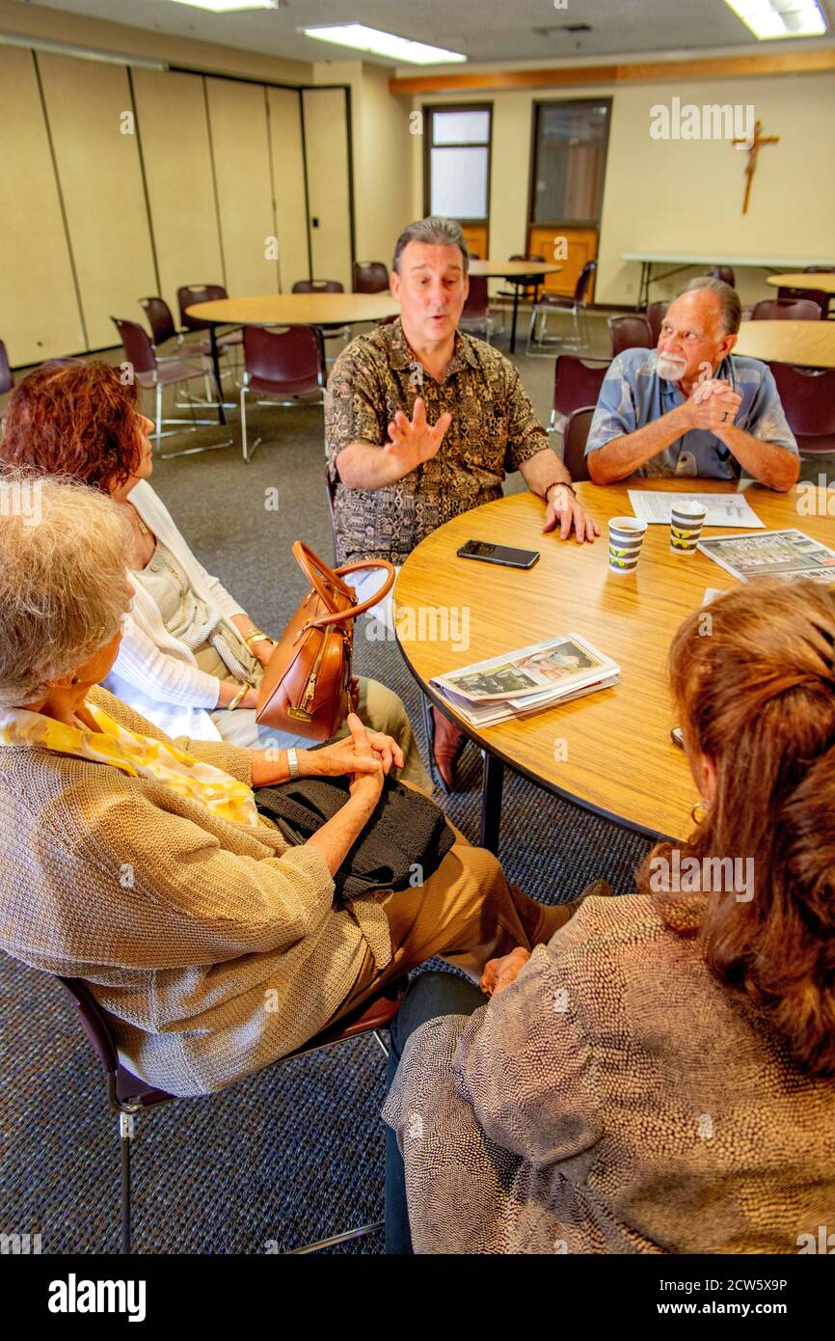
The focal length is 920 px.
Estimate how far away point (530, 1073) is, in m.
0.759
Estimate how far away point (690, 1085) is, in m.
0.708
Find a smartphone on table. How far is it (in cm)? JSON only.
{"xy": [498, 554], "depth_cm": 167.5}
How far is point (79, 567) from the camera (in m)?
0.909
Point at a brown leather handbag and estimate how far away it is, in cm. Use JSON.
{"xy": [316, 652], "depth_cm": 136.3}
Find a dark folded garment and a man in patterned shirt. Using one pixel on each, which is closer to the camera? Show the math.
Dark folded garment: pixel (381, 841), depth ≈ 122.6 cm
Man in patterned shirt: pixel (433, 426), depth ≈ 192.5 cm
Comparison: 122.6 < 192.5
Closer: dark folded garment
